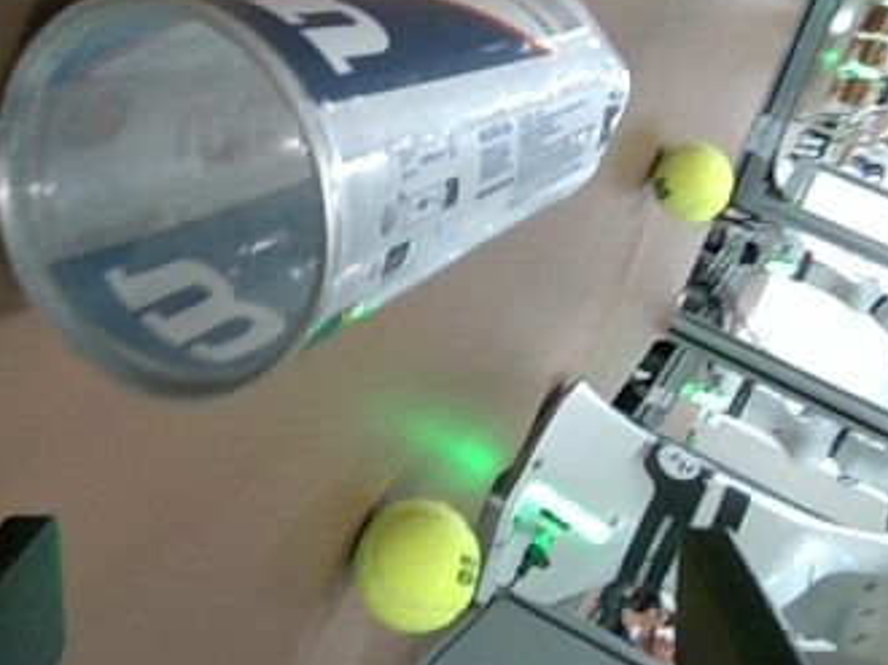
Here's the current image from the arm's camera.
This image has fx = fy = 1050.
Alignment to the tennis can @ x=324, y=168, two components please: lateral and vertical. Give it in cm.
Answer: 0.9 cm to the left, then 6.4 cm up
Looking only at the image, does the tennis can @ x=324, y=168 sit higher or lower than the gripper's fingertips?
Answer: higher
